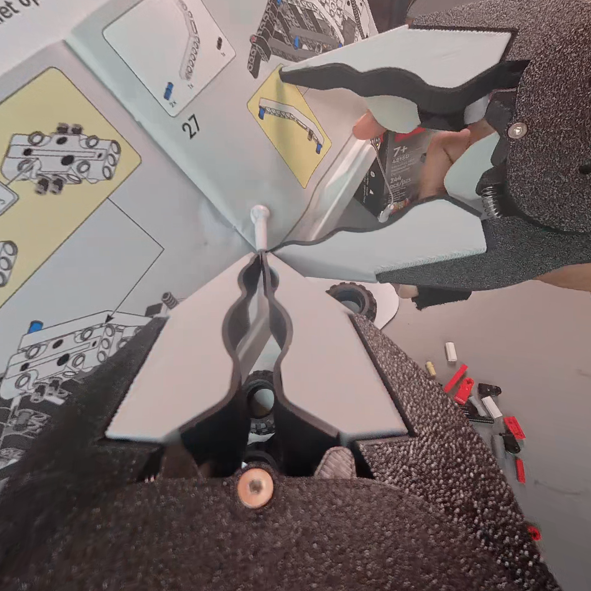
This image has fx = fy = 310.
Q: With the surface at 12,190 as zero, what's the depth of the surface at 240,353?
a) 6.1 cm
b) 11.7 cm
A: a
Q: camera to the surface at 507,355 distance pls
a) 29.5 cm
b) 51.4 cm
A: a
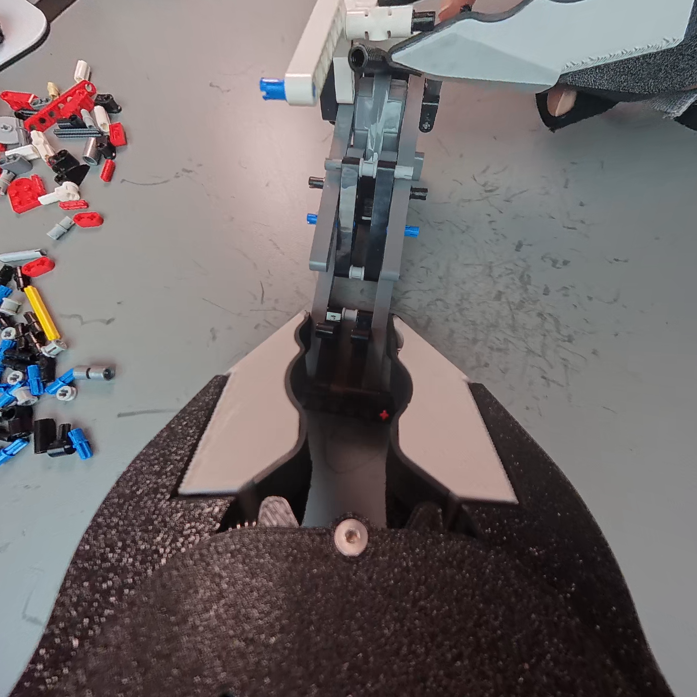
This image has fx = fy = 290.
Q: With the surface at 322,208 as zero, what's the depth of the surface at 186,239?
a) 4.5 cm
b) 19.6 cm
c) 9.4 cm
d) 40.7 cm
A: a
Q: camera to the surface at 506,118 distance pls
a) 20.2 cm
b) 10.4 cm
c) 5.4 cm
d) 2.8 cm
A: a
